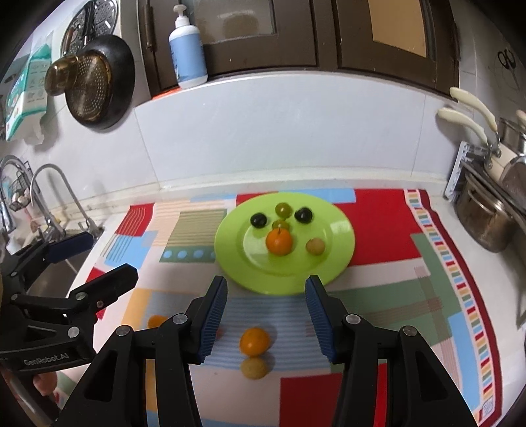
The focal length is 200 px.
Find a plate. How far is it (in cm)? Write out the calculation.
Pixel: (243, 255)
Edge pixels: (214, 243), (354, 243)
Apparent size = 354 - 214 = 140 px
Physical size: about 21.2 cm
Distance = focal length * physical size / apparent size = 200 * 21.2 / 140 = 30.3 cm
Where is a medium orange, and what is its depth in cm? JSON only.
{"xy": [254, 341], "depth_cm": 18.5}
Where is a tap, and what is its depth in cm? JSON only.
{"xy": [95, 232], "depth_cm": 39.5}
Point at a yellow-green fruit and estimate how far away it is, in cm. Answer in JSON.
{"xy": [254, 368], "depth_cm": 16.5}
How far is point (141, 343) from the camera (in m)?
0.060
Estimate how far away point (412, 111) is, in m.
0.271
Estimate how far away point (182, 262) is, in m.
0.306
